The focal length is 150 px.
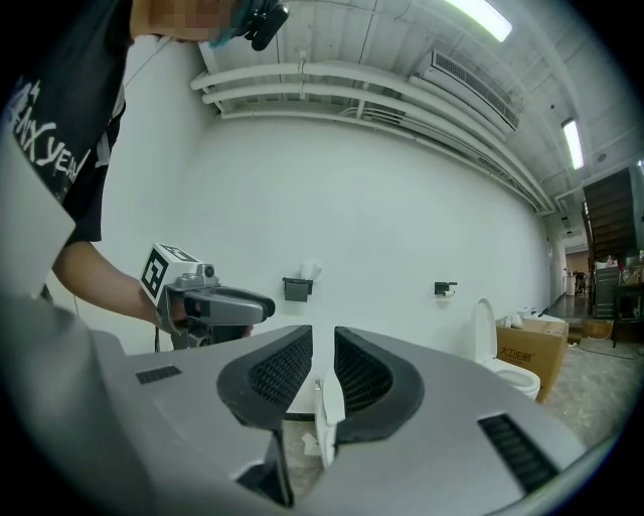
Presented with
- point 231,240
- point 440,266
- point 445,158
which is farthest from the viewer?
point 445,158

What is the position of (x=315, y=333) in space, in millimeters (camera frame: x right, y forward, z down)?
(-46, 931, 529)

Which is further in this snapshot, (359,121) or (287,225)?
(359,121)

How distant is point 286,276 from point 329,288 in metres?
0.29

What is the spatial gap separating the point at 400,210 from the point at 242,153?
142.1 cm

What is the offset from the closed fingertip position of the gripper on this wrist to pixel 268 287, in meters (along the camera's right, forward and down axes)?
(-0.348, 0.843, 0.176)

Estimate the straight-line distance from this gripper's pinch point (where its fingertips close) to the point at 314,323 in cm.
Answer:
93.0

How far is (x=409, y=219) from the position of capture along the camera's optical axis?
1124 mm

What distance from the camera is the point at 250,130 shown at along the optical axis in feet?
3.71

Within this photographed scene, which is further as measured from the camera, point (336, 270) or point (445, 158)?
point (445, 158)

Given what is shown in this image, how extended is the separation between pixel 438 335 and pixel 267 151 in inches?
82.86

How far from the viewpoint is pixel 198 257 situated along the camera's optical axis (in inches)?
36.48

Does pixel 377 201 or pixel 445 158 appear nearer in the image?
pixel 377 201

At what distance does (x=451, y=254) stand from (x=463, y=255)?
0.18 m

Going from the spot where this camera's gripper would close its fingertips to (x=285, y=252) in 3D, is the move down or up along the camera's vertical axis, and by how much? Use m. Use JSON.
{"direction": "up", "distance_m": 0.054}

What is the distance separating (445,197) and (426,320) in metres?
1.18

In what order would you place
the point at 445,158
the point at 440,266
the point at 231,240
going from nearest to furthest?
the point at 231,240
the point at 440,266
the point at 445,158

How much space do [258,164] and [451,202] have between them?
1.82 metres

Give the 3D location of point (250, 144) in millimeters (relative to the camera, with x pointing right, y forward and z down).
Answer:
(-639, 1104, -953)

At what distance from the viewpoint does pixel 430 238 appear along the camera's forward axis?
1.12 metres

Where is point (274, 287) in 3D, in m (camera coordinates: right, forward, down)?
(-0.315, 0.953, 0.229)

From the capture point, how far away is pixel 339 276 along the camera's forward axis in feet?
3.29

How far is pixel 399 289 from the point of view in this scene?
3.371 ft

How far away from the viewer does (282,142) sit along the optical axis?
113.3 cm

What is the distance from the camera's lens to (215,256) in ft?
3.09

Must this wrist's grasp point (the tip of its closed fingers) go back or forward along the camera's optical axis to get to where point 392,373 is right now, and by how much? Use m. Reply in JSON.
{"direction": "back", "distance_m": 0.055}

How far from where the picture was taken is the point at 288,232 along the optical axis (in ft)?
3.34
